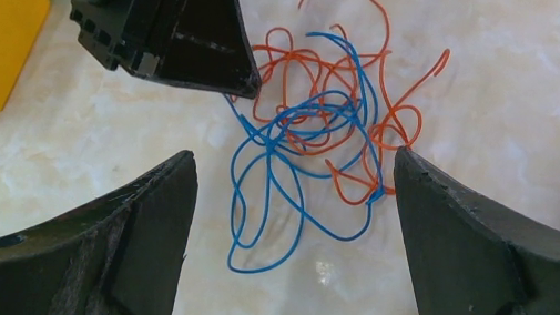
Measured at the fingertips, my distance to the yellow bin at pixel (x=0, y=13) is 0.28 m.
